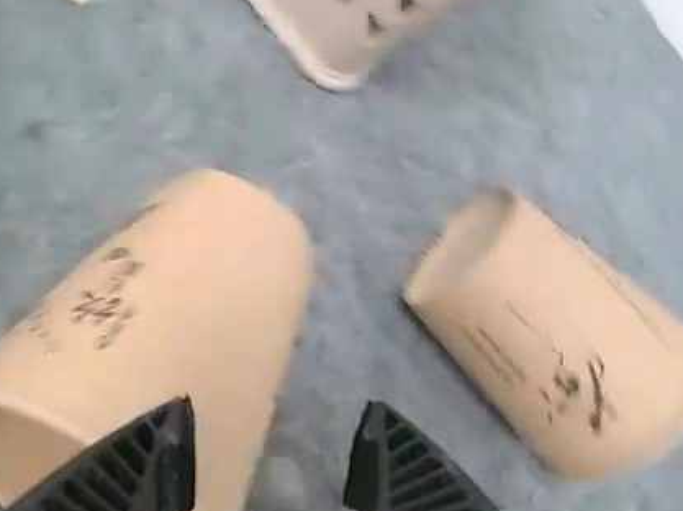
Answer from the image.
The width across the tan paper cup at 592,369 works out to 6.1 cm.
